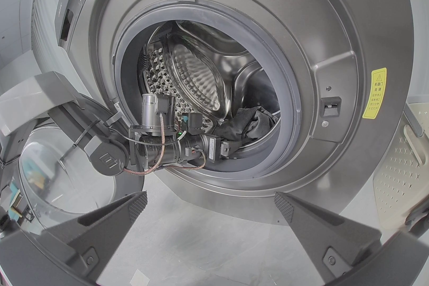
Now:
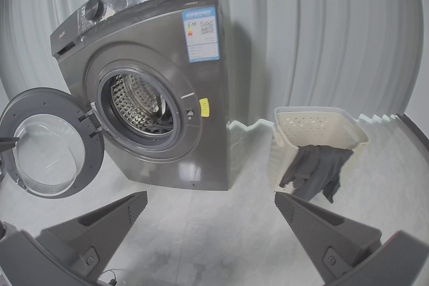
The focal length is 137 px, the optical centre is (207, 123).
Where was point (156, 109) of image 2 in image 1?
[216, 107]
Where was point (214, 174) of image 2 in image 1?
hidden
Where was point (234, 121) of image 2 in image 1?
hidden
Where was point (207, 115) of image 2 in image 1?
[374, 115]
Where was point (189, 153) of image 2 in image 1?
[292, 189]
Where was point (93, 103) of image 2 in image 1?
[116, 103]
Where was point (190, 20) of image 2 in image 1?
out of view
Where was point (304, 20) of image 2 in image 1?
out of view
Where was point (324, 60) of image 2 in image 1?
out of view
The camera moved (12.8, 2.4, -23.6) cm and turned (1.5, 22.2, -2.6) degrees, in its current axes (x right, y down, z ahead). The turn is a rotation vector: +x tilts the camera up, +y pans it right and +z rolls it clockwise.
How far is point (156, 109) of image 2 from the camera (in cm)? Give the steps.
In image 1: (216, 107)
Lens distortion: small
Corrected for the turn = (216, 107) rotated by (-1.5, -22.2, 2.6) degrees = (162, 109)
Shift in x = 162 − 156 = 6 px, too small to triangulate
Estimated depth ≈ 76.3 cm
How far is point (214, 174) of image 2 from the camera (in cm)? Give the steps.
In image 1: hidden, so can't triangulate
Estimated depth ≈ 54.9 cm
